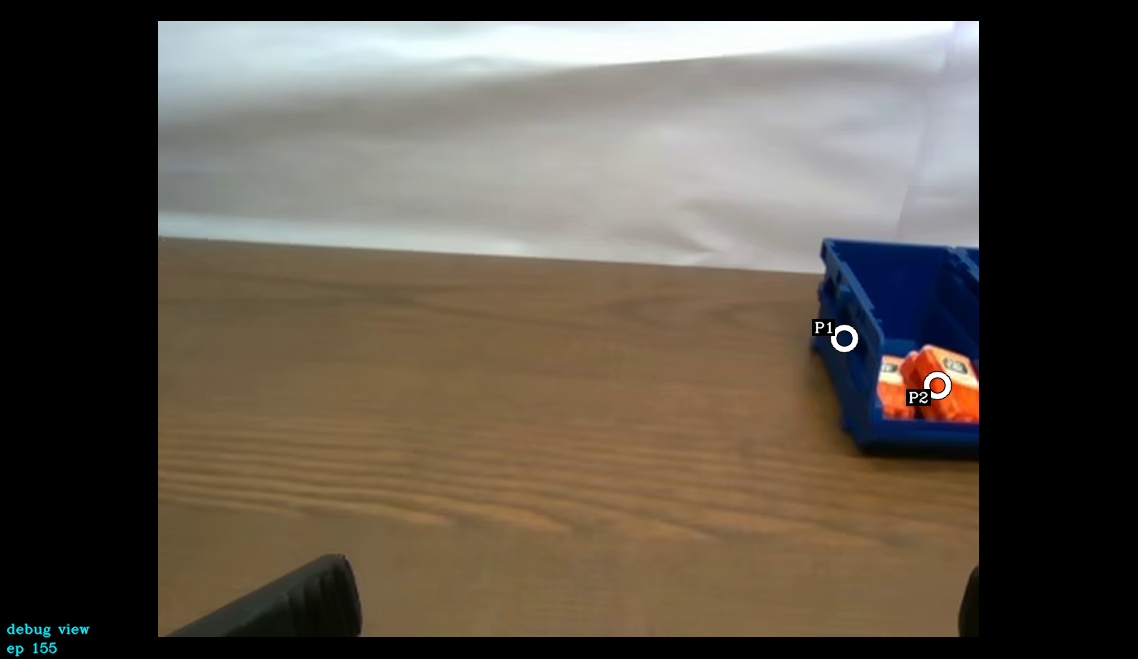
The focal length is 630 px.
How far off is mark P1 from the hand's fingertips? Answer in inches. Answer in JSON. {"estimate_in": 13.4}
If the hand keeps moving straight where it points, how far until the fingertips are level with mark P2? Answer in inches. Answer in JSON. {"estimate_in": 10.8}
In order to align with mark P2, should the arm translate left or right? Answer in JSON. {"estimate": "right"}
